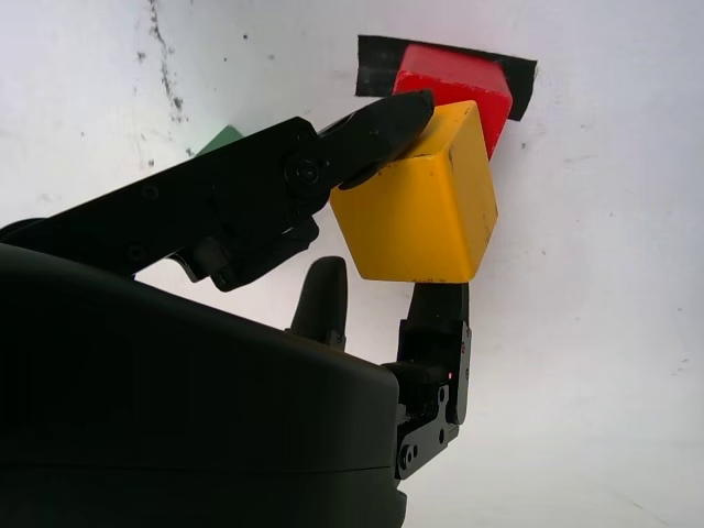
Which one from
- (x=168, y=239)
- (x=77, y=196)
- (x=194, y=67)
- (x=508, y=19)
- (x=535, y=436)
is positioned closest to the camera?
(x=168, y=239)

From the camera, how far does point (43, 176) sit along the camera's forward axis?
11.57 inches

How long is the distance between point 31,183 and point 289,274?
19.1 cm

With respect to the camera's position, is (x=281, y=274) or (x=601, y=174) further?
(x=281, y=274)

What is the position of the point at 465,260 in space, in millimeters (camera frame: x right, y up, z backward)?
(33, 2, -135)

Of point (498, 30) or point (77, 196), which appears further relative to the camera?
point (77, 196)

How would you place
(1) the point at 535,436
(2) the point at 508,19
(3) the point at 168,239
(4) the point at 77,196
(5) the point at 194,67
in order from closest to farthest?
1. (3) the point at 168,239
2. (2) the point at 508,19
3. (5) the point at 194,67
4. (4) the point at 77,196
5. (1) the point at 535,436

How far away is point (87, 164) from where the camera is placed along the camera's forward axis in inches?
11.06

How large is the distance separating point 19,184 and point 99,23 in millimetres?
147

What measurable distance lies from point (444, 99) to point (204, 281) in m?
0.237

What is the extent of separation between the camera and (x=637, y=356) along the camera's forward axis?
12.25 inches

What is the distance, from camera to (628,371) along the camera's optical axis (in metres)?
0.322

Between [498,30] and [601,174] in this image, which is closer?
[498,30]

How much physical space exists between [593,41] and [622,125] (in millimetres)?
45

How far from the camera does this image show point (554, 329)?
1.006 ft

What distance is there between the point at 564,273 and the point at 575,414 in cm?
15.8

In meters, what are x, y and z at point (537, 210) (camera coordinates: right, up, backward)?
(0.102, 0.032, -0.251)

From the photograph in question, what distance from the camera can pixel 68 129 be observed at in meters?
0.267

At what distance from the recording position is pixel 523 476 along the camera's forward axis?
1.445ft

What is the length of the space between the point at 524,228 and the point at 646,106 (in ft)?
0.281

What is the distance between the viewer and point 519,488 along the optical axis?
0.456 metres

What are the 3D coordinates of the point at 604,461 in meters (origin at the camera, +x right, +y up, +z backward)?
(0.227, -0.184, -0.400)

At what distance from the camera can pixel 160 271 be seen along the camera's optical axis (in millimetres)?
333
